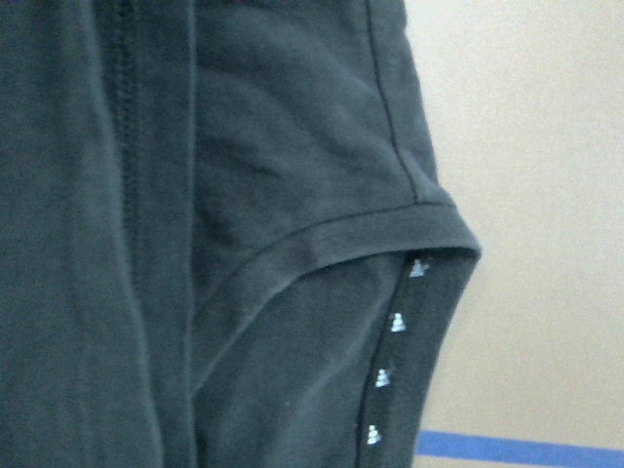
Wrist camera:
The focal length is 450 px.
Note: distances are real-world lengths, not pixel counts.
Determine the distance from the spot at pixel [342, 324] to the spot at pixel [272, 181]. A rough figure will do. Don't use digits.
two inches
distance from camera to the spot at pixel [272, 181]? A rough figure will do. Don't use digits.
six inches
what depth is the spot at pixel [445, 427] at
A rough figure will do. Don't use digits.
seven inches
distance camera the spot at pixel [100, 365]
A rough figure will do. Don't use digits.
five inches
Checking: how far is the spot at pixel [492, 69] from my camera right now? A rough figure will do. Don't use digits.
seven inches
